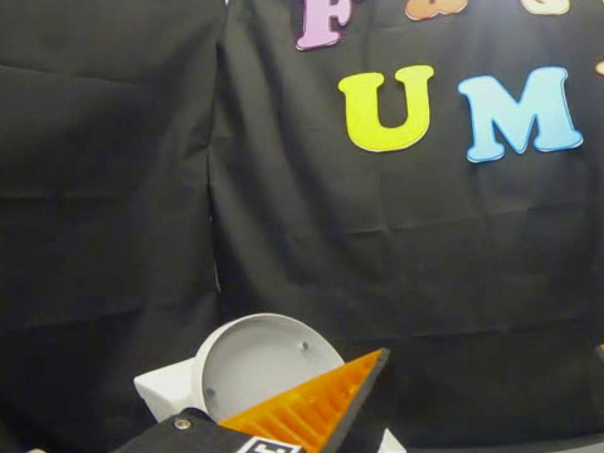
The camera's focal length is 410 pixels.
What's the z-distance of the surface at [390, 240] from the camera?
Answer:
The distance between the camera and the surface at [390, 240] comes out to 4.0 ft.
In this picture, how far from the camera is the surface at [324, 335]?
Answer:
Looking through the camera, the surface at [324, 335] is about 4.4 ft away.
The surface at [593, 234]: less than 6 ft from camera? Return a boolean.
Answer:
True
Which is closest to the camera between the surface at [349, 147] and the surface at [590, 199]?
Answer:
Of the surface at [349, 147] and the surface at [590, 199], the lower depth value goes to the surface at [590, 199].
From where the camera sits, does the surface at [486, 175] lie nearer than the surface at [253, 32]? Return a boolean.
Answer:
True
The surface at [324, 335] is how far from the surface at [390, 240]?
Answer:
The straight-line distance between the surface at [390, 240] and the surface at [324, 335] is 1.5 ft.
